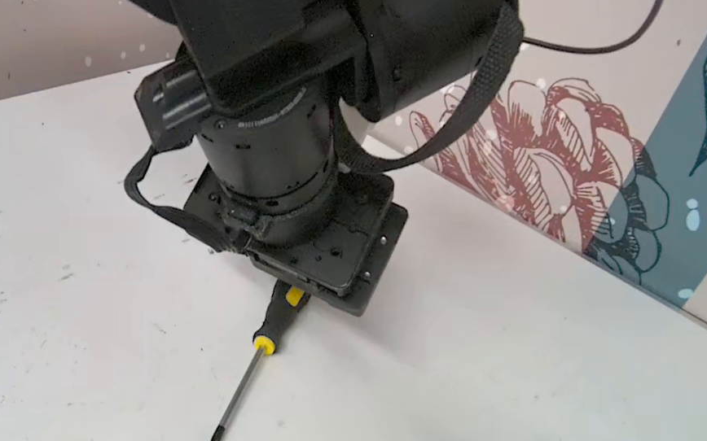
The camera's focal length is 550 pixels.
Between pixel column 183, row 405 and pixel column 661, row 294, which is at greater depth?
Pixel column 661, row 294.
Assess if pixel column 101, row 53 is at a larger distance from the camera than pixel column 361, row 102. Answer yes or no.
Yes.
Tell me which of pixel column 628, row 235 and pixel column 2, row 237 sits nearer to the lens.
Pixel column 2, row 237.
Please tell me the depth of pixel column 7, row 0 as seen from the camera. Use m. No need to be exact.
Roughly 0.57 metres.
